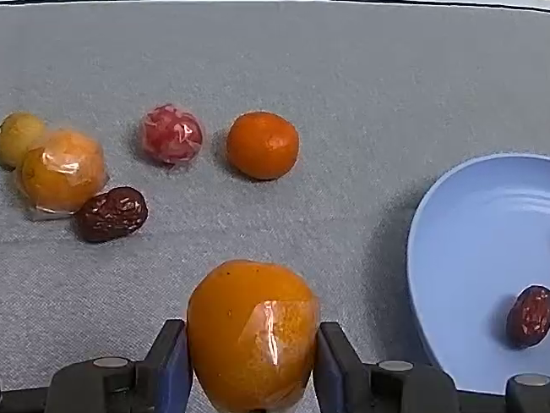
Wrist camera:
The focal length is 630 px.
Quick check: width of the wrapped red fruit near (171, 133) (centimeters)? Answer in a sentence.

The width across the wrapped red fruit near (171, 133) works out to 3.4 cm.

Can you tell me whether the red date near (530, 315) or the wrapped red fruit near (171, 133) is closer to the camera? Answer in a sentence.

Of the red date near (530, 315) and the wrapped red fruit near (171, 133), the camera is closer to the red date.

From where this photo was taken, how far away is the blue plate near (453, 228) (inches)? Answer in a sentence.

Measured from the camera, the blue plate near (453, 228) is 12.3 in away.

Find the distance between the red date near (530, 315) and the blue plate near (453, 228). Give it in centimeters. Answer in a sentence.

As the crow flies, the red date near (530, 315) to the blue plate near (453, 228) is 6.4 cm.

